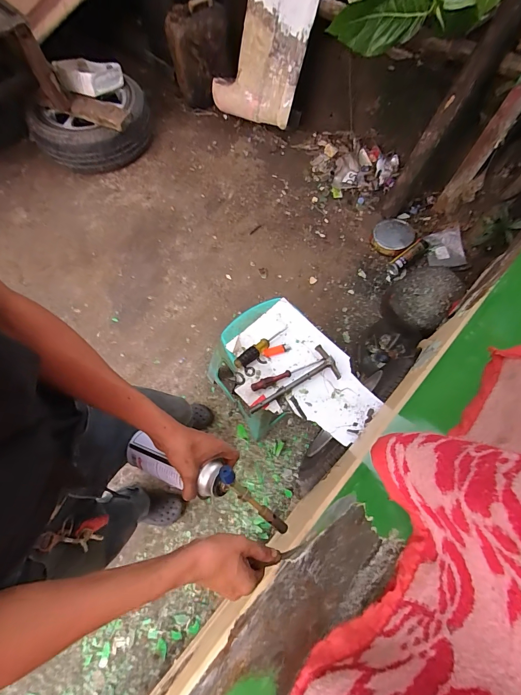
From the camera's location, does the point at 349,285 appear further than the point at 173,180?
No

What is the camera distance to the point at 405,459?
287 mm

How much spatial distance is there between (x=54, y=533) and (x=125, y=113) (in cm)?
175.6

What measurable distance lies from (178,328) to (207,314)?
0.138 meters

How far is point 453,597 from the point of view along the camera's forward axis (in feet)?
0.805

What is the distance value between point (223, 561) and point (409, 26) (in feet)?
4.626

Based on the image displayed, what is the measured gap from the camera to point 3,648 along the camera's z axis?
0.298 meters

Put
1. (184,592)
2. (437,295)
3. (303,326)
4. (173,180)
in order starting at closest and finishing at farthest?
(303,326) < (184,592) < (437,295) < (173,180)

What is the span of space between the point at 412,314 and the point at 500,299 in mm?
287

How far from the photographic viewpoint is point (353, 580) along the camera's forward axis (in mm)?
350

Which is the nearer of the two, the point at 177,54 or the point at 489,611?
the point at 489,611

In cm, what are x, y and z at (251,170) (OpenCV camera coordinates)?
(-4.7, -90.8, 172.4)

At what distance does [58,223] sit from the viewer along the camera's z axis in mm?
1612

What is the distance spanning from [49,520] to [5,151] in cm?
203.5

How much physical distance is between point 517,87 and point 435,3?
0.415 m

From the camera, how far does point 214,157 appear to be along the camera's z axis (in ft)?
5.728

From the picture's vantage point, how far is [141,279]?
58.94 inches

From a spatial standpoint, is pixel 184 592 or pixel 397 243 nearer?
pixel 184 592

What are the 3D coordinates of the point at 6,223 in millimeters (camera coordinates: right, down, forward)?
(-1169, -571, 1546)

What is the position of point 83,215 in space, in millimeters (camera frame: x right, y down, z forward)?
(-858, -640, 1624)

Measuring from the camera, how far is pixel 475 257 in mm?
1438

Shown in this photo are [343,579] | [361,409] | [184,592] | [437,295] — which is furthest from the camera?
[437,295]

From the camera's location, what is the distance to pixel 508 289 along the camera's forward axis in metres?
1.130
